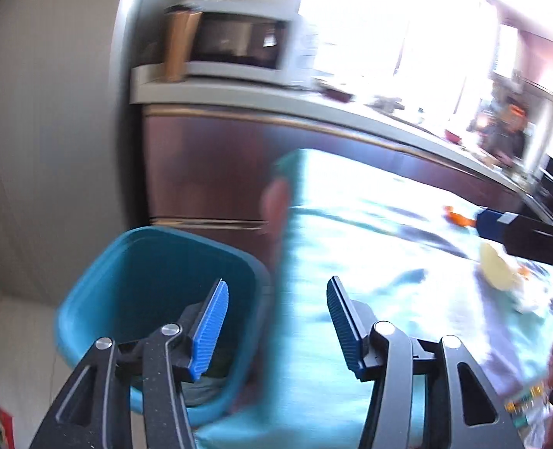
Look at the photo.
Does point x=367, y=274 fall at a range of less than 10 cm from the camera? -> no
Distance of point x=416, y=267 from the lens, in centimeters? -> 22.4
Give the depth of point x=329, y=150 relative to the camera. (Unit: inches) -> 23.5
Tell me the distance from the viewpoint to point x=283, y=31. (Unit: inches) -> 20.0
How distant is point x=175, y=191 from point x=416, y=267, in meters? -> 0.558
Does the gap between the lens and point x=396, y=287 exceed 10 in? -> no
